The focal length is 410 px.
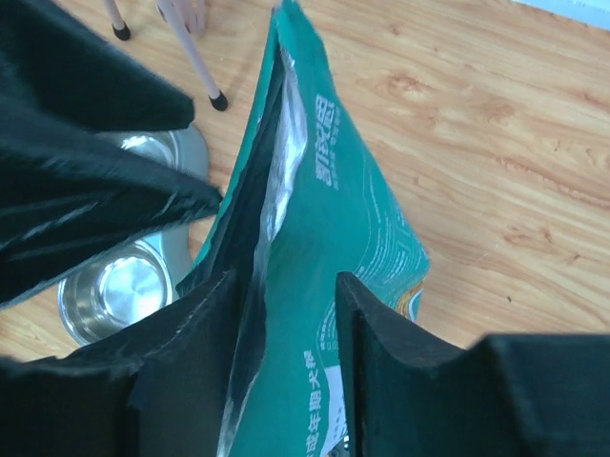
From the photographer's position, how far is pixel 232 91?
0.524 metres

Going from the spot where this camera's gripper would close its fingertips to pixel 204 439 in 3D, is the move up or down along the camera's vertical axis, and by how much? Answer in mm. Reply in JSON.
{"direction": "down", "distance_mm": 35}

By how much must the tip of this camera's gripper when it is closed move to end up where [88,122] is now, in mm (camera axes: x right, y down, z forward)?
(-77, -58, 8)

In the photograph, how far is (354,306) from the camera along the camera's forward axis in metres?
0.105

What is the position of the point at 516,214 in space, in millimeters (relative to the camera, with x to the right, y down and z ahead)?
(247, -16, 479)

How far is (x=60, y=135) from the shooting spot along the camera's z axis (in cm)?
10.0

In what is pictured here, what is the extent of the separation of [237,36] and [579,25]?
425 millimetres

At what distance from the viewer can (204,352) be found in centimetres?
10.1

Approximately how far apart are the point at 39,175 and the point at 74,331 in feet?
1.366

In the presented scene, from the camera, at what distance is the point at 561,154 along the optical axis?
48.2 centimetres

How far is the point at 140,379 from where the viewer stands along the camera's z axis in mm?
63

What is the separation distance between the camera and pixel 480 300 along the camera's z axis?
472mm

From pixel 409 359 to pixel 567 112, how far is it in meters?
0.539

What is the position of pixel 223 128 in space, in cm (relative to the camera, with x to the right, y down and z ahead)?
(-10.4, -12.8, 52.0)

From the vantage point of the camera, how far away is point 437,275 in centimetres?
47.8

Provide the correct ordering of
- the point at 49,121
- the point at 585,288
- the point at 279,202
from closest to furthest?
the point at 49,121, the point at 279,202, the point at 585,288

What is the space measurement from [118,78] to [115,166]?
0.182 feet

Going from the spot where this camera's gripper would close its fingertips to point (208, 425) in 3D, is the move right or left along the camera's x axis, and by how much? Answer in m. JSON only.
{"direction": "left", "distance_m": 0.018}

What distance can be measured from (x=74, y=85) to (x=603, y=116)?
0.559m

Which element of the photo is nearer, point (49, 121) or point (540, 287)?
point (49, 121)

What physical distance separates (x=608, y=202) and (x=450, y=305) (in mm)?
219

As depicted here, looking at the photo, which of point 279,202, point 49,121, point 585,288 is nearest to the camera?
point 49,121

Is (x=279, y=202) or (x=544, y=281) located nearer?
(x=279, y=202)

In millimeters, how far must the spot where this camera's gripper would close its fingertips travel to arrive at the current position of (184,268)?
363

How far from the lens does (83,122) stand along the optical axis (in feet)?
0.513

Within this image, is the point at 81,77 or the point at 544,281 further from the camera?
the point at 544,281

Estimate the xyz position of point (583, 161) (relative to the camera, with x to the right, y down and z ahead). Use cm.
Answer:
(32.8, -7.9, 47.9)
